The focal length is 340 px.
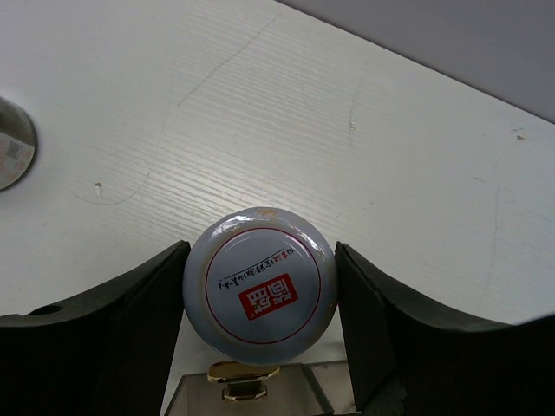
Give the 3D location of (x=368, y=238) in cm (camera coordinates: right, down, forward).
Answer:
(6.3, 1.8, 23.6)

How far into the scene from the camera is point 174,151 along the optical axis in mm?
225

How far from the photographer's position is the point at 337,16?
9.41 inches

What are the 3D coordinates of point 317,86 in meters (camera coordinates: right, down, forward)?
(0.028, -0.090, 0.240)

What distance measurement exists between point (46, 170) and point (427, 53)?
10.63 inches

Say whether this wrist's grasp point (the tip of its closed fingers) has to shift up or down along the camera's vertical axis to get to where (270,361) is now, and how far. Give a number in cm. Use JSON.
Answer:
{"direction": "down", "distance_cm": 4.0}

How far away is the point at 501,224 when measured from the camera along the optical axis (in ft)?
0.819

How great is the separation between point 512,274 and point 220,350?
9.00 inches

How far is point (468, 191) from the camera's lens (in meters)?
0.249

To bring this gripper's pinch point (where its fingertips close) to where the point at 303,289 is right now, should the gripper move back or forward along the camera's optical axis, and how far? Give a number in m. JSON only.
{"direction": "back", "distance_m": 0.023}

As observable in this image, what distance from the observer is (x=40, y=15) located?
0.221 m

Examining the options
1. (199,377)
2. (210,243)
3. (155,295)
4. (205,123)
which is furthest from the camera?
(205,123)

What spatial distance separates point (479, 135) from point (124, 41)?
0.863 feet

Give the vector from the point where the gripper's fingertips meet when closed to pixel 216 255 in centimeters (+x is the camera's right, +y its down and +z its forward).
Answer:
(-1.7, -0.1, -2.3)

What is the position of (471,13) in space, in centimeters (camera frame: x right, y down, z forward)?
(11.5, -11.8, 19.9)

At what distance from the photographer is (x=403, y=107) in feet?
0.811

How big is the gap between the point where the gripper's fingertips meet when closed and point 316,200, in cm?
9.4

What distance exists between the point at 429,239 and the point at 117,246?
212 mm

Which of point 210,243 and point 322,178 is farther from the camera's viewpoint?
point 322,178

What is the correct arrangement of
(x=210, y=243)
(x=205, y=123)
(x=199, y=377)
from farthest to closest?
(x=205, y=123) > (x=199, y=377) > (x=210, y=243)

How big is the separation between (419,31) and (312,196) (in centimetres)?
13.1

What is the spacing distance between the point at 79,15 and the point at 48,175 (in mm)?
109

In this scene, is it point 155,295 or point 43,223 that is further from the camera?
point 43,223

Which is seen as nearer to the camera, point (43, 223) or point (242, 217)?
point (242, 217)

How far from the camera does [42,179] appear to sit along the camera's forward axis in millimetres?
213

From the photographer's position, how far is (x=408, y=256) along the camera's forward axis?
0.239 m

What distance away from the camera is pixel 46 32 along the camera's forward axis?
22.0 centimetres
